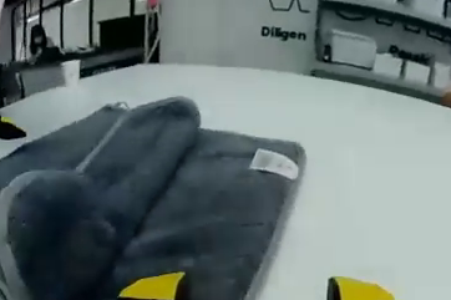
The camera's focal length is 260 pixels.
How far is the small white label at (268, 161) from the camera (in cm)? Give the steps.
True size ~ 5.1 cm
Opposite edges: (253, 157), (297, 169)
Apparent size = sqrt((297 - 253)**2 + (169 - 157)**2) = 46 px
Distance from the camera = focal length * true size / apparent size = 260 * 5.1 / 46 = 28.8 cm
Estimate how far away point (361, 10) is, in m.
2.081
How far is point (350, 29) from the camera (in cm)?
219.3
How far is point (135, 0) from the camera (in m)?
3.135
